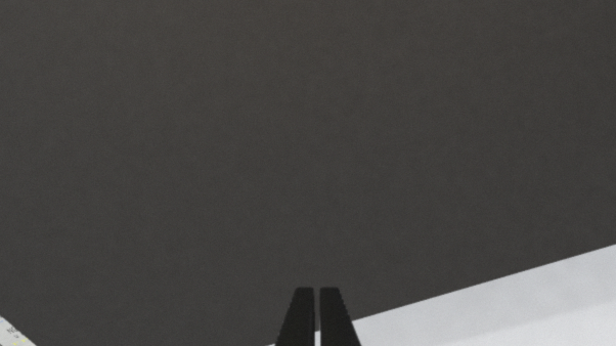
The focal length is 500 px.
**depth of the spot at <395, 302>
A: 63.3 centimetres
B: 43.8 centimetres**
B: 43.8 centimetres

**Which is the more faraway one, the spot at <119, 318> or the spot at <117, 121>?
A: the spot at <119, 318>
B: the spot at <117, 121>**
A: the spot at <119, 318>

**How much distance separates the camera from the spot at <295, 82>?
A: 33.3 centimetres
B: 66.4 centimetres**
A: 33.3 centimetres

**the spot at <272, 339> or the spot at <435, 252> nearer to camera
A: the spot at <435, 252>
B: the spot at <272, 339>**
A: the spot at <435, 252>

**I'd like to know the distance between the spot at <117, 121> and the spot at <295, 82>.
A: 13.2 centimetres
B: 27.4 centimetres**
A: 13.2 centimetres

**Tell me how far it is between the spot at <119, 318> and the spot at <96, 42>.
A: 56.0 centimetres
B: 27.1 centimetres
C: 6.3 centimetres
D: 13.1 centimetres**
B: 27.1 centimetres

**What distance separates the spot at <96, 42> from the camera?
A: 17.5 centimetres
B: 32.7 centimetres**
B: 32.7 centimetres

